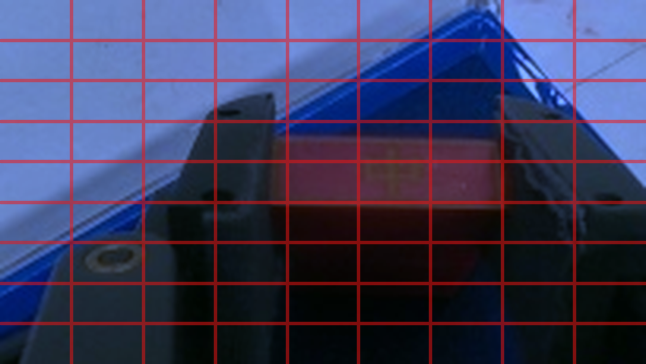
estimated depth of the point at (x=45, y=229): 14.5 cm
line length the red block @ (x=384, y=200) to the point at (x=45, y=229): 8.1 cm
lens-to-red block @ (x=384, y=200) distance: 10.0 cm
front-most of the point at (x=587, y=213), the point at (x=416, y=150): the point at (x=587, y=213)
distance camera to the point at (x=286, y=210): 10.0 cm
